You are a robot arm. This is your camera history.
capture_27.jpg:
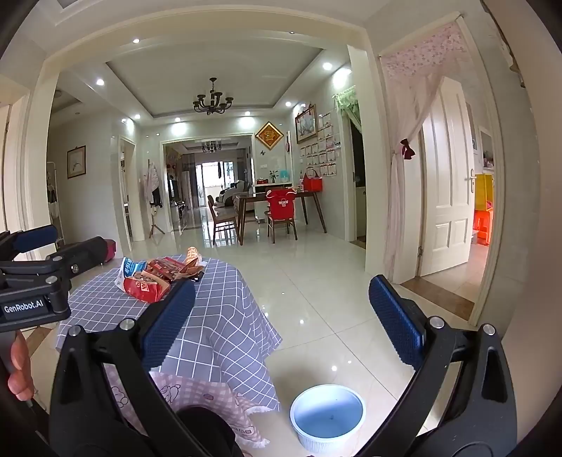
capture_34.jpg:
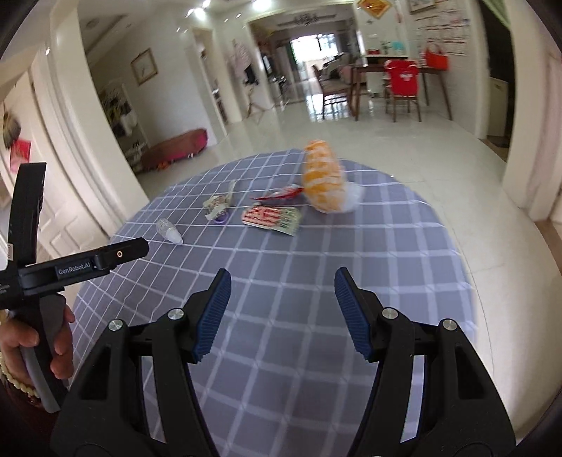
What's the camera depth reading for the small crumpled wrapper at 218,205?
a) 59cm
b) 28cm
b)
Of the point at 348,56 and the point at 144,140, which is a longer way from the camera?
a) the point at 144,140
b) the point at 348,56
b)
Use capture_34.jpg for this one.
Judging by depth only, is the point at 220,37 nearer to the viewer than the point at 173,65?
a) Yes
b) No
b)
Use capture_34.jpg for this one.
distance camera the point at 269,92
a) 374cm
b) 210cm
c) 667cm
a)
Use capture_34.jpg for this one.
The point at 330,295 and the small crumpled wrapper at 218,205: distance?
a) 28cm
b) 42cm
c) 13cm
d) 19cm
d)
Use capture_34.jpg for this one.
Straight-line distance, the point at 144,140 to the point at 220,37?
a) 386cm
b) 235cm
b)
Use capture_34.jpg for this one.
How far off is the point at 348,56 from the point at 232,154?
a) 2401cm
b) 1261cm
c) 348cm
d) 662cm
c)
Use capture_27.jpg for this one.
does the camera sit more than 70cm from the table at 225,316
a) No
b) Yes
a)
